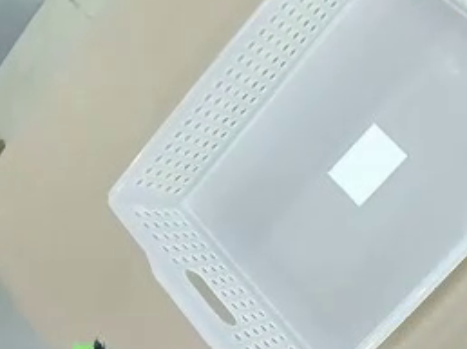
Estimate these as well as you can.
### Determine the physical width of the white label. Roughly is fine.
I'd put it at 3 centimeters.

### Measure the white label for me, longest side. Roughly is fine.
Around 5 centimeters long.

